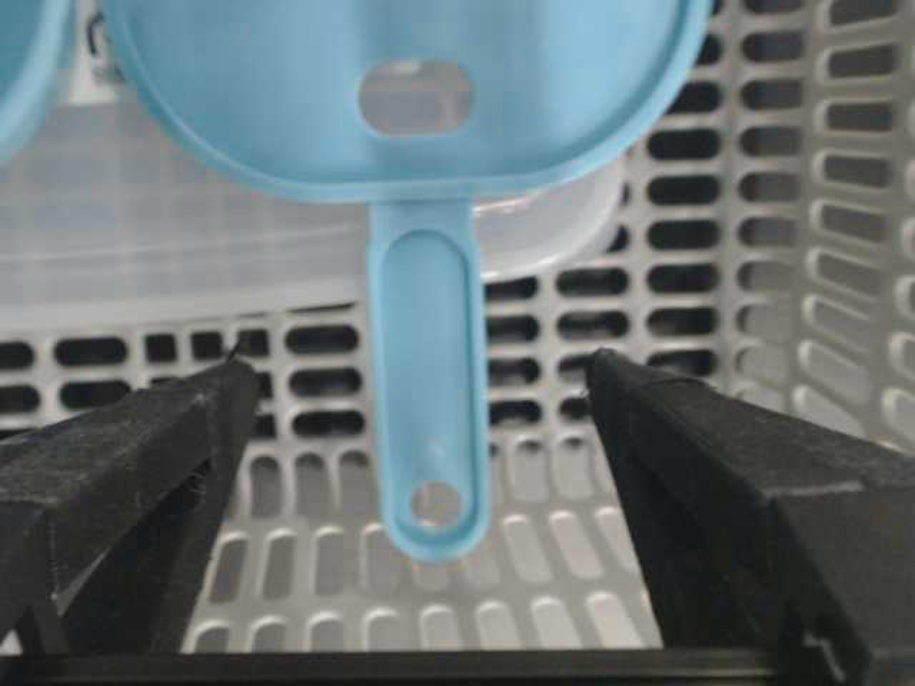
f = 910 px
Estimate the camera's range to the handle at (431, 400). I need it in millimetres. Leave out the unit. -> 206
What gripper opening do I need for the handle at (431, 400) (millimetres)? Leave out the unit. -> 25
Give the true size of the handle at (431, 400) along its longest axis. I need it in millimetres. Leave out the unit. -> 81
